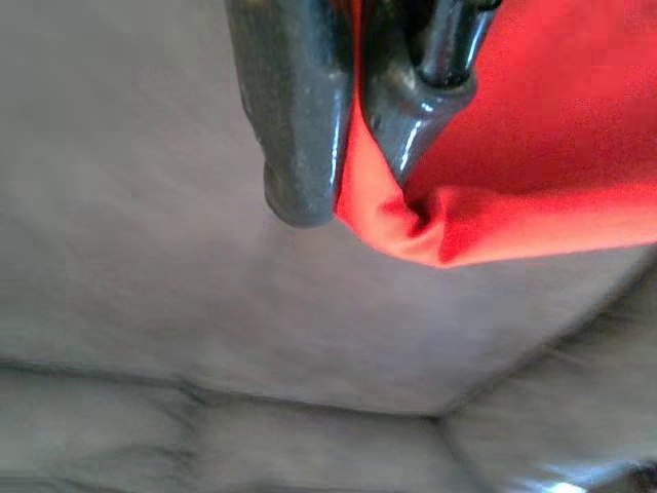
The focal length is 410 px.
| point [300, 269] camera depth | 47.1 centimeters. |
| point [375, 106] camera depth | 5.9 centimeters. |
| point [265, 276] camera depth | 47.8 centimeters. |
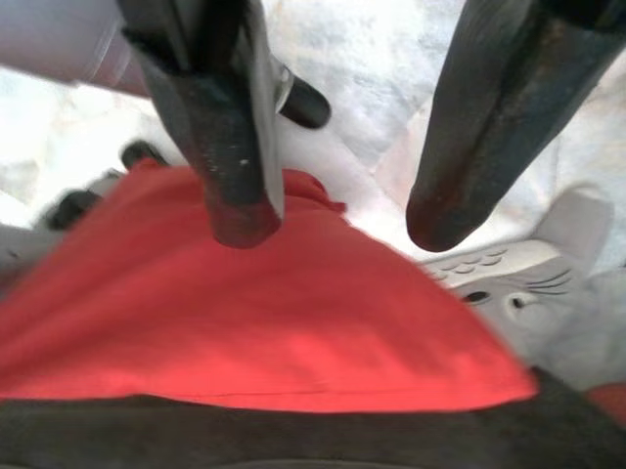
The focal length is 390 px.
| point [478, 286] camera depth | 64.9 centimeters. |
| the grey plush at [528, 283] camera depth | 63.1 centimeters. |
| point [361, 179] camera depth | 69.4 centimeters. |
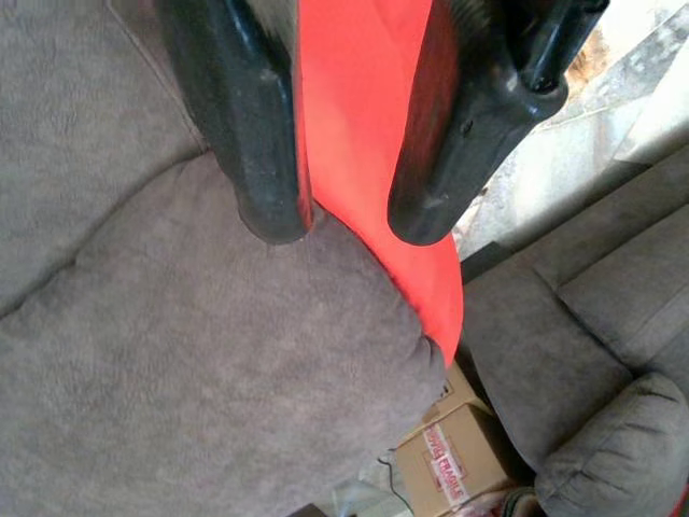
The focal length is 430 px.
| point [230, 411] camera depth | 26.2 centimeters. |
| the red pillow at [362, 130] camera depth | 26.9 centimeters. |
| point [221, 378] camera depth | 25.5 centimeters. |
